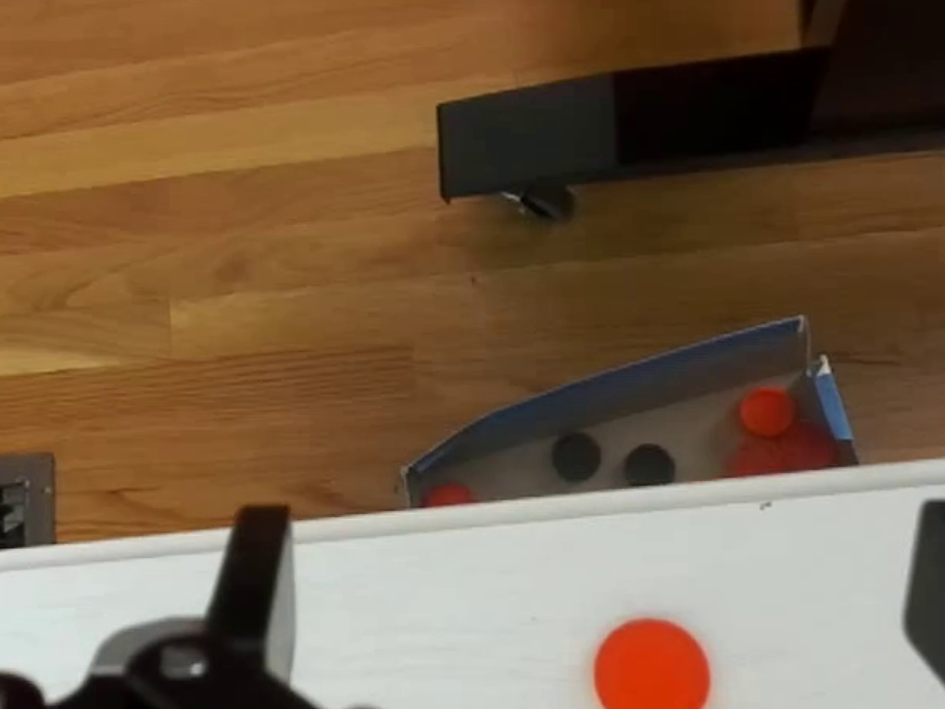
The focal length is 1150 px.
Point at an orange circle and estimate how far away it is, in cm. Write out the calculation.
Location: (647, 656)
Opposite edges: (595, 675), (708, 675)
Apparent size = 708 - 595 = 113 px
Real size ≈ 3.1 cm
Depth = focal length * real size / apparent size = 1150 * 3.1 / 113 = 31.5 cm
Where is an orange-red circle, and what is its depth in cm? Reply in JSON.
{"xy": [766, 409], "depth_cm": 69.2}
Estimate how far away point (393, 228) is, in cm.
101.4
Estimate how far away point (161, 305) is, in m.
1.07
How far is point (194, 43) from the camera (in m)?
1.08
